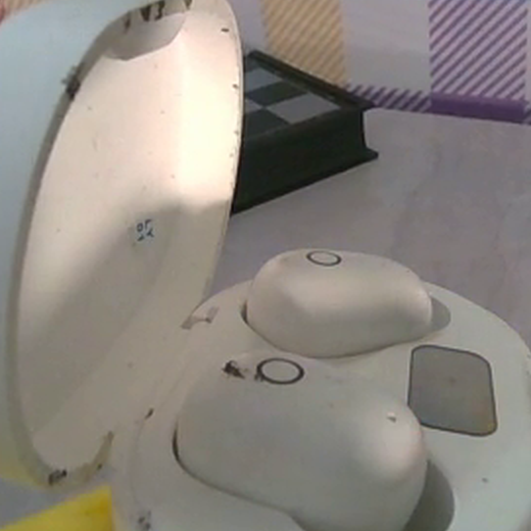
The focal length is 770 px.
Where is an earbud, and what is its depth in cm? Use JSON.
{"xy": [283, 432], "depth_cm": 6.2}
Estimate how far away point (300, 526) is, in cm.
5.8
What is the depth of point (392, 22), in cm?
69.9
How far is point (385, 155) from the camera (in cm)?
57.8
